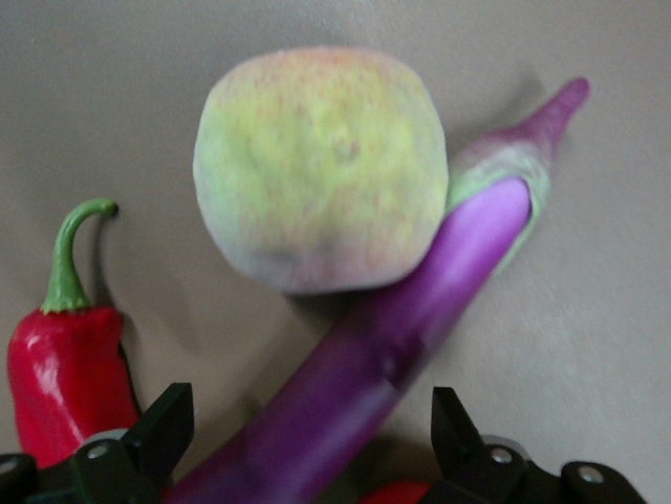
[request] Which image direction, left or right, takes a centred tool toward the shiny red chili pepper at [63, 368]?
[reply] left
[request] Gripper's trailing side when heading for the shiny red chili pepper at [63, 368], camera view: right or left?
[reply] right
[request] Tearing strips off a print of this image starting at its bottom, which of the glossy purple eggplant at [398, 336] or the yellow-green fruit at [320, 179] is torn away first?
[reply] the glossy purple eggplant
